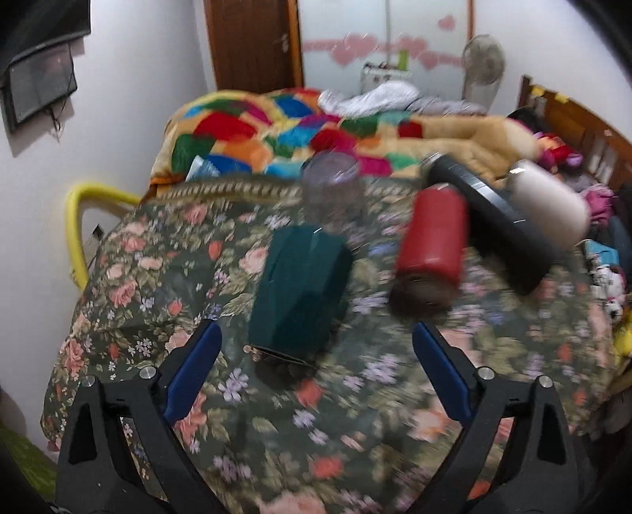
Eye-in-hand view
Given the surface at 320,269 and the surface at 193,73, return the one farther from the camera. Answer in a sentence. Checking the surface at 320,269 against the surface at 193,73, the farther from the camera turns out to be the surface at 193,73.
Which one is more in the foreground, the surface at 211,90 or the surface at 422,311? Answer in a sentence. Of the surface at 211,90 and the surface at 422,311, the shallower in depth is the surface at 422,311.
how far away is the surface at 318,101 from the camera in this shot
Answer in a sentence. Along the camera's viewing axis, the surface at 318,101 is 0.816 metres out.
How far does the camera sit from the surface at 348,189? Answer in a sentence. In this image, the depth of the surface at 348,189 is roughly 0.205 metres.
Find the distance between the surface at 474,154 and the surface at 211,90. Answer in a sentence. Going straight from the surface at 474,154 to the surface at 211,90 covers 2.663 metres.
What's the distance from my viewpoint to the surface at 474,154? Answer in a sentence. The distance from the camera to the surface at 474,154 comes out to 0.500 metres.
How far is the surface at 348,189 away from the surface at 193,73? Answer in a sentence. The estimated distance from the surface at 193,73 to the surface at 348,189 is 2.521 metres.
